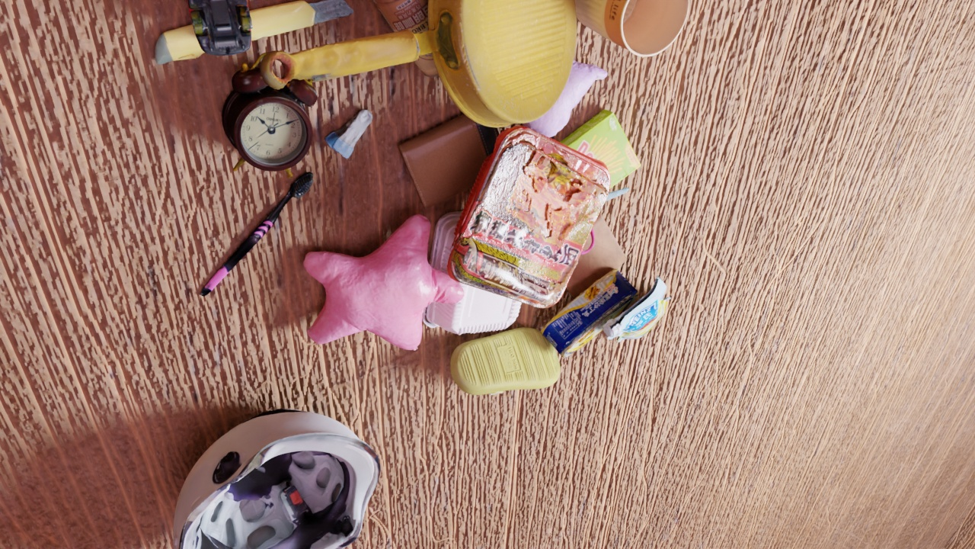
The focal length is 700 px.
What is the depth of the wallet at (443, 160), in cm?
81.0
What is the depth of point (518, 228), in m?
0.768
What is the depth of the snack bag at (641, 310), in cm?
102.6
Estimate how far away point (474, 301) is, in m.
0.879
